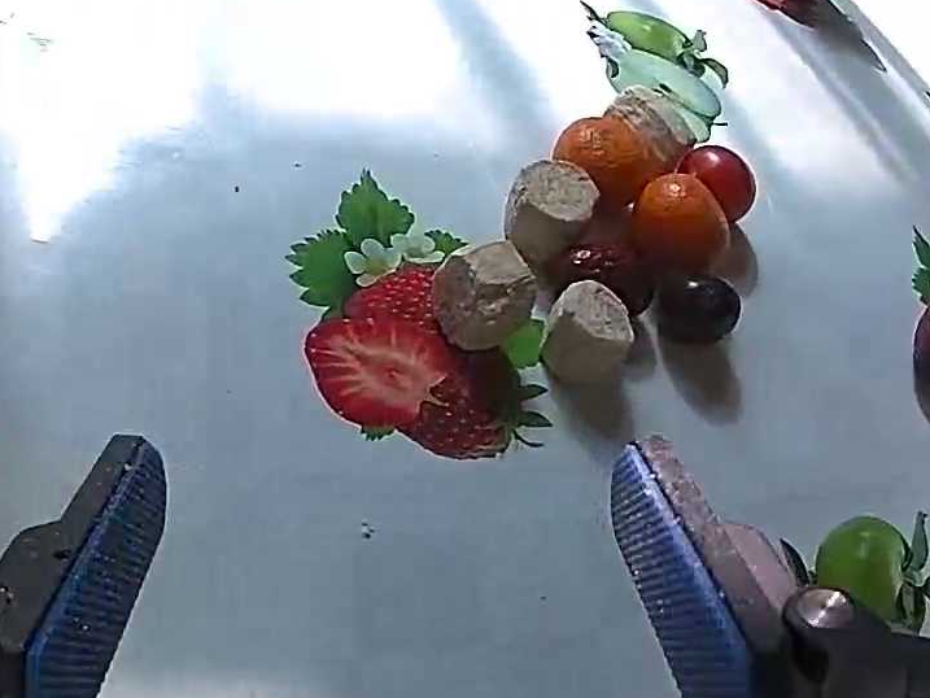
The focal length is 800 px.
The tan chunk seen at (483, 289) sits 20.8 centimetres from the camera.
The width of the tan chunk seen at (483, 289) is 2.8 centimetres.
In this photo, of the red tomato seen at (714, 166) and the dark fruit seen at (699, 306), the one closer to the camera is the dark fruit.
